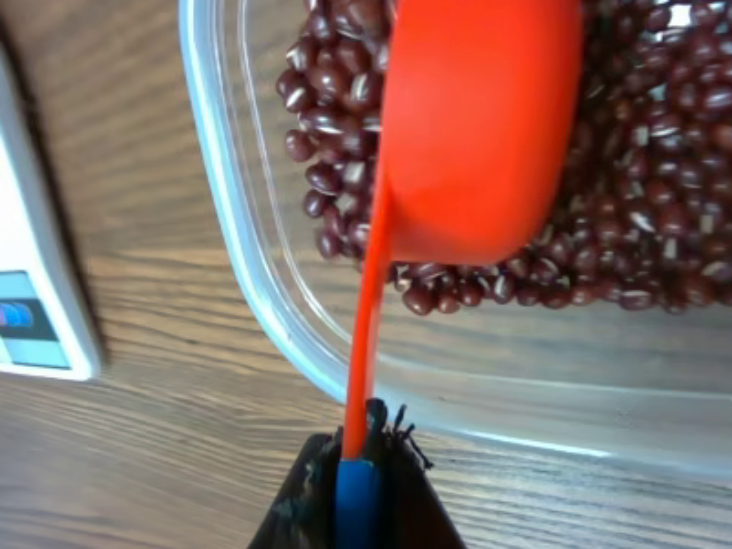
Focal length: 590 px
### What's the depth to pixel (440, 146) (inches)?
Looks like 3.6 inches.

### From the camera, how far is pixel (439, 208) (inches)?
Estimated at 3.8 inches.

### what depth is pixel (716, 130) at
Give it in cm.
The depth is 11.1 centimeters.

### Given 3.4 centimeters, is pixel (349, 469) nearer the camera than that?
no

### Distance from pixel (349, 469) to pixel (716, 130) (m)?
It's about 0.094 meters.

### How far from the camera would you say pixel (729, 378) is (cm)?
About 15.3 centimeters from the camera.

